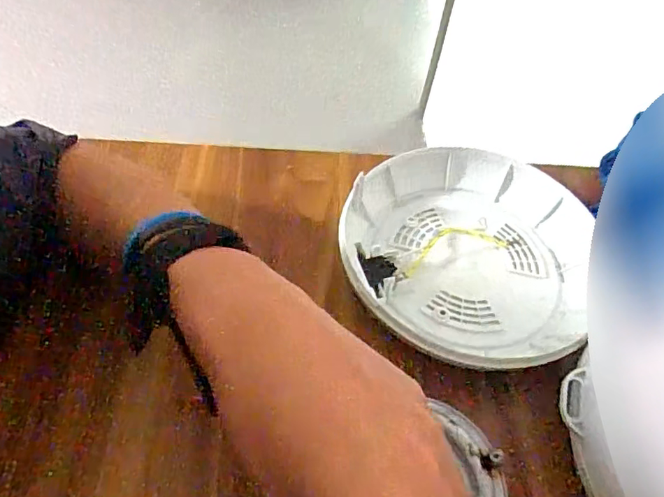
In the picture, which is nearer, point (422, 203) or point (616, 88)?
point (422, 203)

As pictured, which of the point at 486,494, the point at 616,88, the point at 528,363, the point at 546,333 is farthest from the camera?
the point at 616,88

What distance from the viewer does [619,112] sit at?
0.613 meters

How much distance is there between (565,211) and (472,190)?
0.257 ft

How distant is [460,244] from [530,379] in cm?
12.2

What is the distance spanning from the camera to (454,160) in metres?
0.457

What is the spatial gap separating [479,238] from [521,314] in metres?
0.071

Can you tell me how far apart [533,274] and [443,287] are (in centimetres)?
7.8

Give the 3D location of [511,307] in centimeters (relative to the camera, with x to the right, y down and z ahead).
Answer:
(13.8, 4.5, 39.9)

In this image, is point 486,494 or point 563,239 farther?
point 563,239

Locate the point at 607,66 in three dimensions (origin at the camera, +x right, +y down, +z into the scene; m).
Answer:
(0.300, -0.199, 0.569)

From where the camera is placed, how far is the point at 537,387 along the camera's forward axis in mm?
351

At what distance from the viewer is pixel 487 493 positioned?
0.299 metres

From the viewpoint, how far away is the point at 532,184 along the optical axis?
1.493 ft

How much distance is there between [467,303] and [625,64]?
13.92 inches

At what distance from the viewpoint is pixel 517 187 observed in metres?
0.461

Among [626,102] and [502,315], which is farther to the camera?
[626,102]

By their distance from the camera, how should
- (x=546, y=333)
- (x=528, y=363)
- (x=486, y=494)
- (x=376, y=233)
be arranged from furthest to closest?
(x=376, y=233)
(x=546, y=333)
(x=528, y=363)
(x=486, y=494)

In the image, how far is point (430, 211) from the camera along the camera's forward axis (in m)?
0.449

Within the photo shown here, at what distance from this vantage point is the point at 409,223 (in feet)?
1.441

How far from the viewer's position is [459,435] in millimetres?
313

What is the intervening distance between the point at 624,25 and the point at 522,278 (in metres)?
0.285

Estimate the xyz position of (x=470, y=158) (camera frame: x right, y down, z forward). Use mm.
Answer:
(121, -79, 458)
